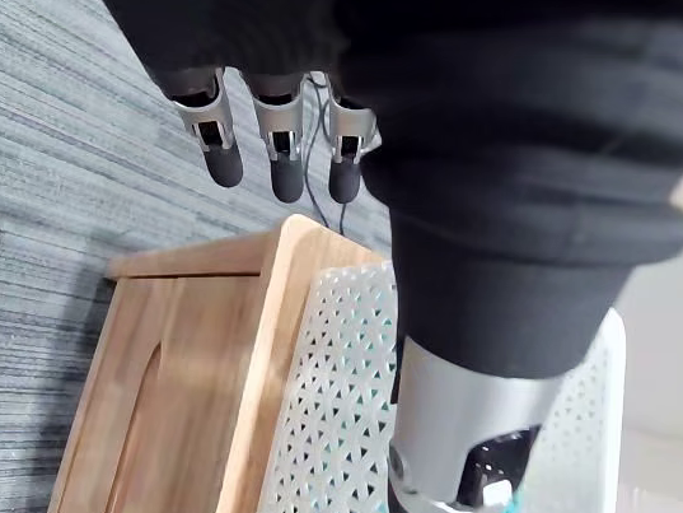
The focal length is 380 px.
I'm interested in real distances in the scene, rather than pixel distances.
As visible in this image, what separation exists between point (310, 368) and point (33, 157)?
477 mm

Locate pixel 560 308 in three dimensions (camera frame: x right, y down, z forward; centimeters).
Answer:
(3.1, 0.7, 5.3)

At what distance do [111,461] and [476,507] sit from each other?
0.434 m

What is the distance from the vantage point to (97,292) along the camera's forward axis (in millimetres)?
531

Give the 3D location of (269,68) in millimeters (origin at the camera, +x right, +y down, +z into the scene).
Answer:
(-15, -38, 79)

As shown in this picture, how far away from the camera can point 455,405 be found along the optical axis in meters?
0.060

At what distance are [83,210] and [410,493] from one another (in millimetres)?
580

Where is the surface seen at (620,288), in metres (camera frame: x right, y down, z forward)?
(0.043, 0.005, 0.057)

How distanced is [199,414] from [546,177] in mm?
298

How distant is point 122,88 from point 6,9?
14.3 cm

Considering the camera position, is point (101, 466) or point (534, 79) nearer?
point (534, 79)

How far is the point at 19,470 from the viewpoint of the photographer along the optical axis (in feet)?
1.568

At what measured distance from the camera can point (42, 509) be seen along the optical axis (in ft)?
1.611

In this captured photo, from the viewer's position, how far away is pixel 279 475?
0.775ft

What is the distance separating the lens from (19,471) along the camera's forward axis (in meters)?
0.478

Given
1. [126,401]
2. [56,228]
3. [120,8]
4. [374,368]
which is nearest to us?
[120,8]

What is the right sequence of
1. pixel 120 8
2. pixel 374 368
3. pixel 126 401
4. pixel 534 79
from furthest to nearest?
1. pixel 126 401
2. pixel 374 368
3. pixel 120 8
4. pixel 534 79

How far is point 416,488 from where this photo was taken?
0.071 meters

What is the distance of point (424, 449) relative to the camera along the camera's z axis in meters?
0.067

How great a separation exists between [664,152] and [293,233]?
244mm

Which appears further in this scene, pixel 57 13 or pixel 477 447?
pixel 57 13

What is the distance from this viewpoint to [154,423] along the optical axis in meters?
0.334

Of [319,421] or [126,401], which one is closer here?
[319,421]
